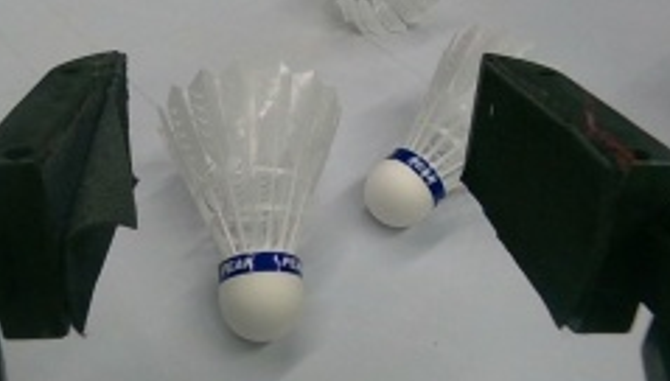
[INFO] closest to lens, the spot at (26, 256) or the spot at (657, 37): the spot at (26, 256)
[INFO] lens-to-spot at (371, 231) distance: 230 millimetres
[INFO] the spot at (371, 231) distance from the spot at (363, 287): 26 millimetres
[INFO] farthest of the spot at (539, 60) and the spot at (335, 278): the spot at (539, 60)
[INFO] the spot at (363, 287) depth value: 212 millimetres
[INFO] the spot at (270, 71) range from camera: 189 millimetres
